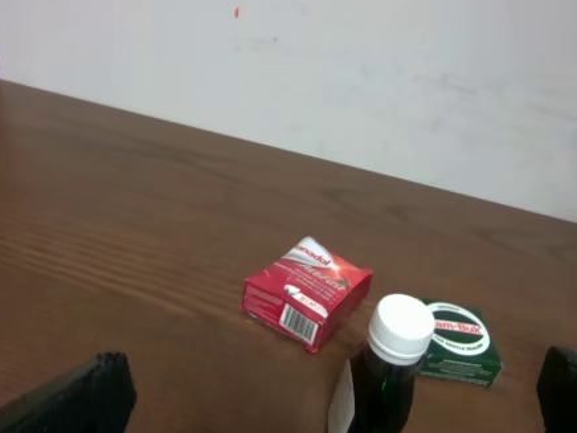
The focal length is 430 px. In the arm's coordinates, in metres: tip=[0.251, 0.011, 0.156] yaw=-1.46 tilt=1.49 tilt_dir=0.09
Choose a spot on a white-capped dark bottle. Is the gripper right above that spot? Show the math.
White-capped dark bottle: at (379, 385)
Spot straight below the gripper: below the image
Error right in the image ~ 0.049 m
Error up in the image ~ 0.075 m
Image right, in the arm's axes = (cos(yaw), sin(yaw)) = (cos(-1.46), sin(-1.46)) = (0.111, -0.994)
Image up, in the arm's axes = (-sin(yaw), cos(yaw)) = (0.994, 0.111)
Move = error right * image right + error up * image up = 0.049 * (0.111, -0.994) + 0.075 * (0.994, 0.111) = (0.080, -0.040) m
Target = tip + move = (0.251, 0.011) + (0.080, -0.040) = (0.331, -0.029) m
Distance to move = sqrt(0.080**2 + (-0.040)**2) = 0.089 m
Lined up (within 0.02 m)? 0.089 >= 0.02, so no
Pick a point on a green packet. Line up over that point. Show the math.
Green packet: at (462, 344)
Spot straight below the gripper: below the image
Error right in the image ~ 0.138 m
Error up in the image ~ 0.165 m
Image right, in the arm's axes = (cos(yaw), sin(yaw)) = (cos(-1.46), sin(-1.46)) = (0.111, -0.994)
Image up, in the arm's axes = (-sin(yaw), cos(yaw)) = (0.994, 0.111)
Move = error right * image right + error up * image up = 0.138 * (0.111, -0.994) + 0.165 * (0.994, 0.111) = (0.179, -0.119) m
Target = tip + move = (0.251, 0.011) + (0.179, -0.119) = (0.430, -0.108) m
Distance to move = sqrt(0.179**2 + (-0.119)**2) = 0.215 m
Already lined up (within 0.02 m)? 0.215 >= 0.02, so no
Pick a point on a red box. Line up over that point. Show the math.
Red box: at (306, 291)
Spot straight below the gripper: below the image
Error right in the image ~ 0.015 m
Error up in the image ~ 0.181 m
Image right, in the arm's axes = (cos(yaw), sin(yaw)) = (cos(-1.46), sin(-1.46)) = (0.111, -0.994)
Image up, in the arm's axes = (-sin(yaw), cos(yaw)) = (0.994, 0.111)
Move = error right * image right + error up * image up = 0.015 * (0.111, -0.994) + 0.181 * (0.994, 0.111) = (0.182, 0.005) m
Target = tip + move = (0.251, 0.011) + (0.182, 0.005) = (0.433, 0.016) m
Distance to move = sqrt(0.182**2 + 0.005**2) = 0.182 m
Already lined up (within 0.02 m)? 0.182 >= 0.02, so no
